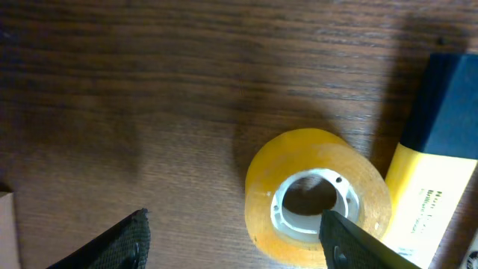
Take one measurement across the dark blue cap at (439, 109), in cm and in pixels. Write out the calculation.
Real size ≈ 3.4 cm
Edges: (438, 154), (442, 54)
Size in the image = sqrt((442 - 438)^2 + (154 - 54)^2) = 100 px
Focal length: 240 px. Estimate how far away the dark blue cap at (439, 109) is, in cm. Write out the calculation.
Distance = focal length * real size / size in the image = 240 * 3.4 / 100 = 8.2 cm
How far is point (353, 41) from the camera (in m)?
0.09
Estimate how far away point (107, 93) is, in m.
0.10
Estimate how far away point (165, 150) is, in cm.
11.1
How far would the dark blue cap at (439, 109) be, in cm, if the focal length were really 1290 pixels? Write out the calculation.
Distance = focal length * real size / size in the image = 1290 * 3.4 / 100 = 43.9 cm
